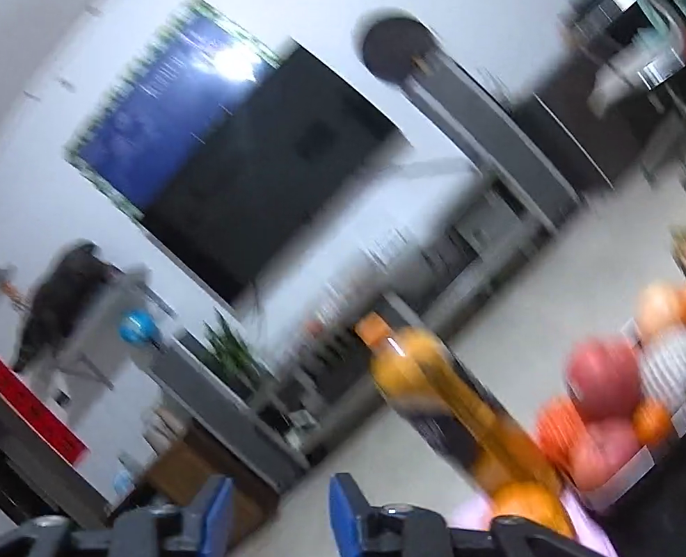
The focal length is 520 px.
**Question:** Find a television. Give the pixel, then the depth in meters. Not visible? Then just say "can't see it".
**Answer:** (232, 162), 2.40 m

**Question:** Does this frame include the fruit tray? Return a boolean.
**Answer:** True

**Question:** What distance separates pixel (254, 386) from the camera?
**Answer:** 2.43 m.

**Question:** Can you tell me which is farther away, pixel (12, 206) or pixel (535, 316)?
**Answer:** Pixel (12, 206).

